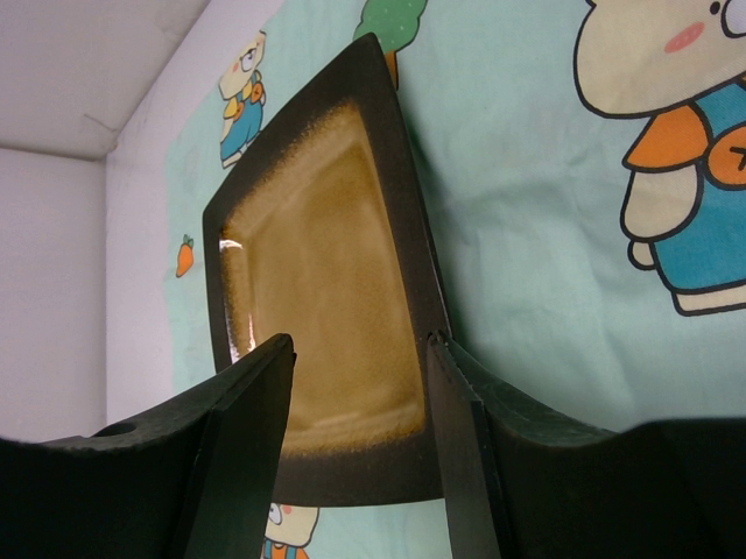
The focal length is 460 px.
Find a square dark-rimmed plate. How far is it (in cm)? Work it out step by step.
Location: (319, 255)
Edge pixels: (284, 106), (364, 505)
Apparent span = sqrt((364 - 284)**2 + (505 - 106)**2) = 407 px
Physical span ~ 20.2 cm
Depth = focal length * physical span / apparent span = 460 * 20.2 / 407 = 22.8 cm
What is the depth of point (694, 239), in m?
0.123
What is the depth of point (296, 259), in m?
0.263
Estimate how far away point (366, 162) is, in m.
0.216
